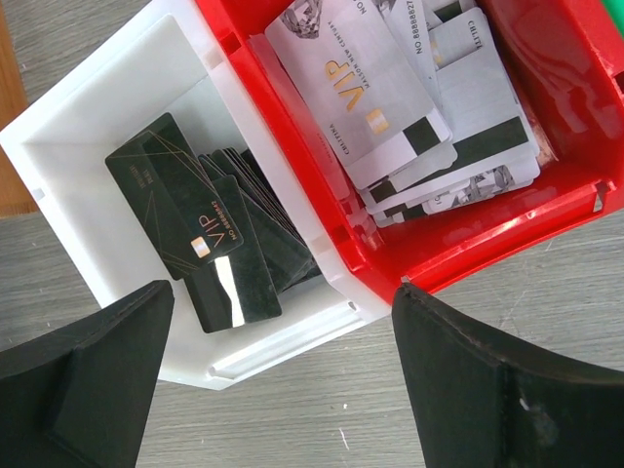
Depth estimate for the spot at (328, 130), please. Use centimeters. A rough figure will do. About 22 cm
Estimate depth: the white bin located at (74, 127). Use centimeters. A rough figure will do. About 21 cm
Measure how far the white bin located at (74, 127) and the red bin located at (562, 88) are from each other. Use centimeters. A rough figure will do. About 23 cm
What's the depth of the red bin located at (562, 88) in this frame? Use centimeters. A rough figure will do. About 18 cm
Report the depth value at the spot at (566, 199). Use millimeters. About 190 mm
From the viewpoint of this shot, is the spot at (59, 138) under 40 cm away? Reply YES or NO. YES
